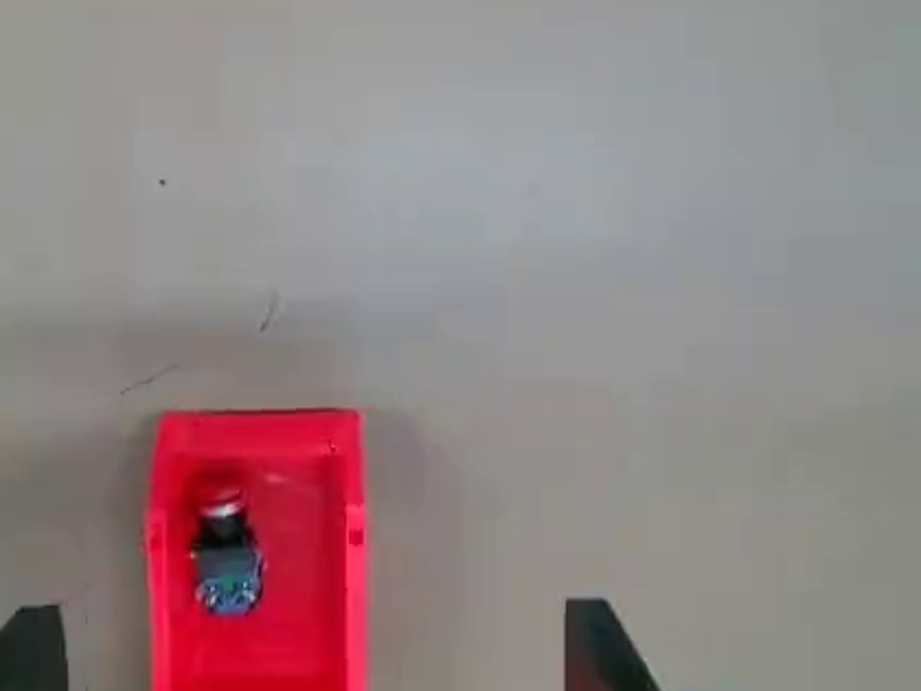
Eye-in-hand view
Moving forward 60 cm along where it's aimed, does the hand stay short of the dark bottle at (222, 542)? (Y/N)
N
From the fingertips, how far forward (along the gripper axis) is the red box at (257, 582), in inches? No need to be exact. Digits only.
12
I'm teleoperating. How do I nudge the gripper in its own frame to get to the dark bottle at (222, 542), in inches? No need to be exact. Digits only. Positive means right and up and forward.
[-3, -4, 12]
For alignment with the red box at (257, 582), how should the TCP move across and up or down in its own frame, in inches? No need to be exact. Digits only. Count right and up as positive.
[-2, -5]
